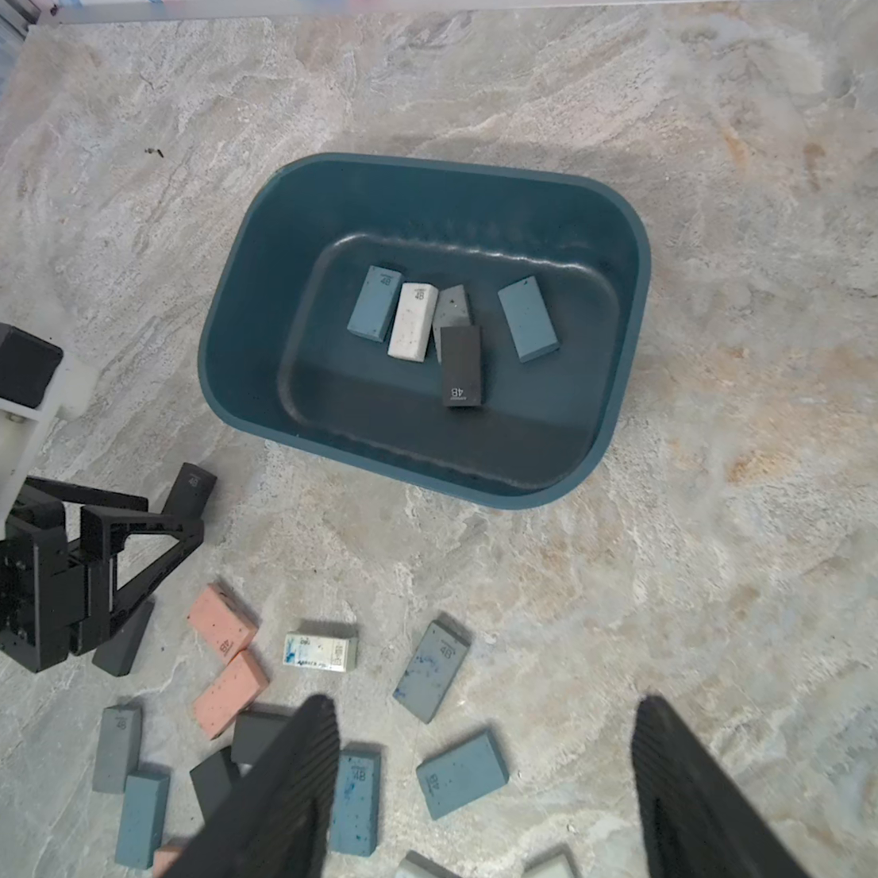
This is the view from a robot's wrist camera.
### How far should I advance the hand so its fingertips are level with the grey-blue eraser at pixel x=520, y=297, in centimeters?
Estimated 26.1 cm.

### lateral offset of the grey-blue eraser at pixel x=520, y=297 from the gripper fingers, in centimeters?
1.6 cm right to line up with the grey-blue eraser at pixel x=520, y=297.

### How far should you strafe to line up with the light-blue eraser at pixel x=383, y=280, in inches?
My estimate is 2.9 in left.

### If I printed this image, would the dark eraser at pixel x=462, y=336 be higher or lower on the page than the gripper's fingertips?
In the image, the dark eraser at pixel x=462, y=336 appears higher than the gripper's fingertips.

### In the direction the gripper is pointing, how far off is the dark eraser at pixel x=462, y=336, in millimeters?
Still 241 mm.

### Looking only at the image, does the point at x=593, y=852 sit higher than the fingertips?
No.

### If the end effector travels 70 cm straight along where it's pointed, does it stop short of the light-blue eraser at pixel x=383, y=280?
no

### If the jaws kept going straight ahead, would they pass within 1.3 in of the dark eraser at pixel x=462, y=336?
yes

